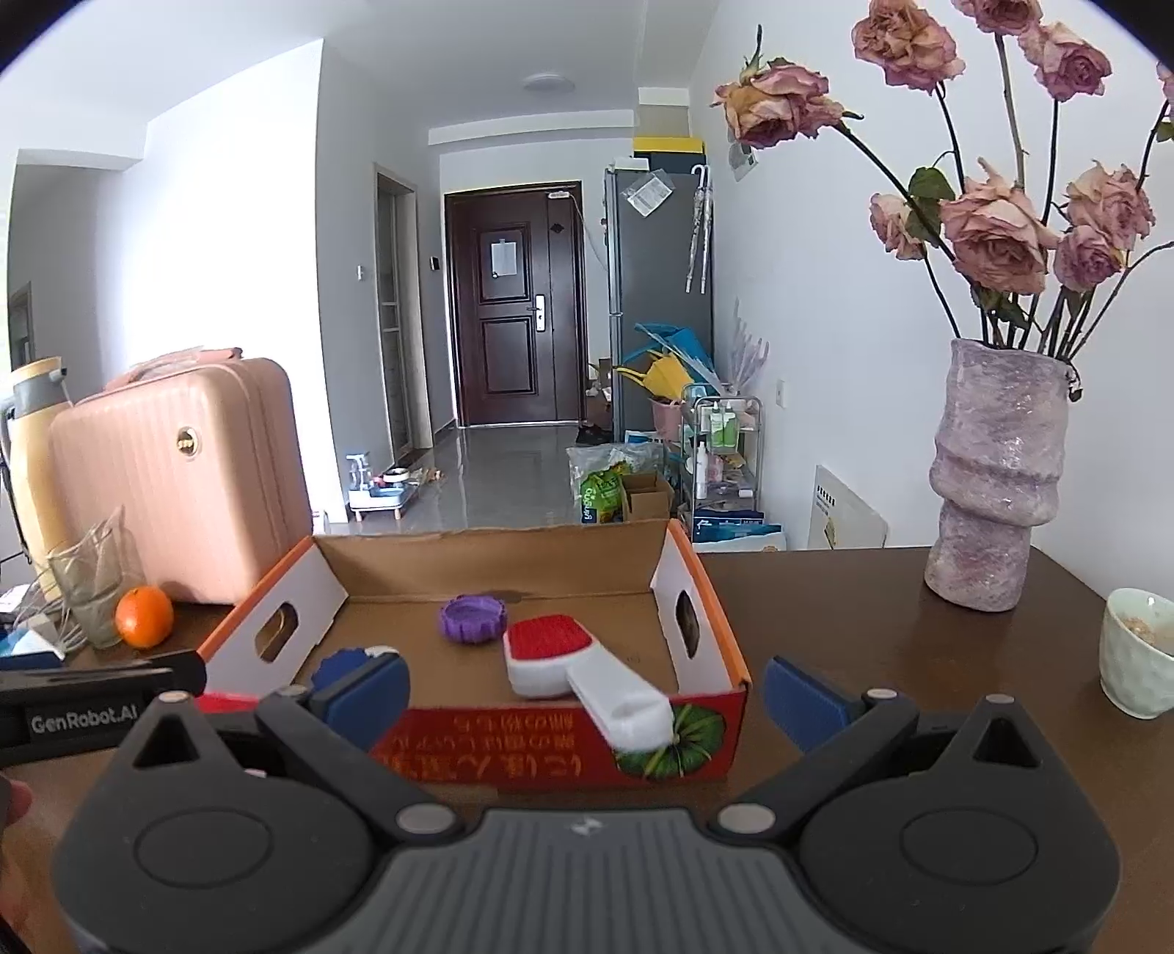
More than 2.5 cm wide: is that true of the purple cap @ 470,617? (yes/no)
yes
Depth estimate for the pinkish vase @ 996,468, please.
about 35.5 cm
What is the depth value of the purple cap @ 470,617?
about 41.4 cm
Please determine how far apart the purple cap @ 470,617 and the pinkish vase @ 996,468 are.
about 44.6 cm
